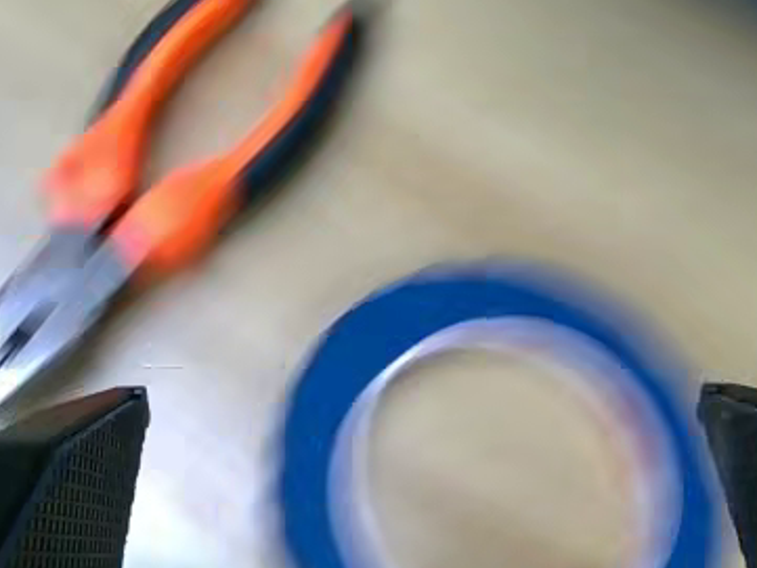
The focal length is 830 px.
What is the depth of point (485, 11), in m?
0.244
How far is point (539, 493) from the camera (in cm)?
20.5
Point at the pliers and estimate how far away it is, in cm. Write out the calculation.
Location: (116, 235)
Endpoints: (72, 143), (216, 236)
Size in pixels = √((216 - 72)² + (236 - 143)²) = 171 px
True size ≈ 4.2 cm
Distance = focal length × true size / size in pixels = 830 × 4.2 / 171 = 20.4 cm
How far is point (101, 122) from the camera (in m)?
0.207
